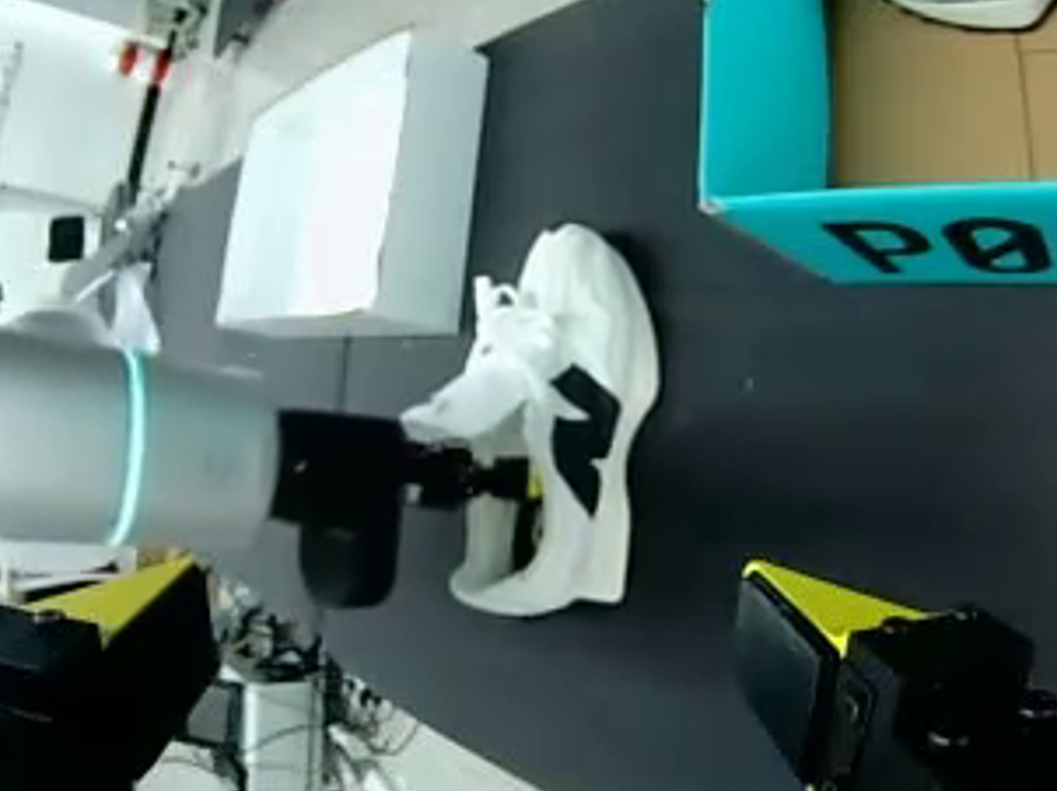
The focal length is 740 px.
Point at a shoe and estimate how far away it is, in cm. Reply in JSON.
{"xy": [554, 390], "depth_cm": 50.4}
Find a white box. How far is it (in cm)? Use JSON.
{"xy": [351, 215], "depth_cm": 88.9}
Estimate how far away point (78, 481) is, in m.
0.280
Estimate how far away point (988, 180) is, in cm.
35.6
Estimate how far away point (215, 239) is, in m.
1.270
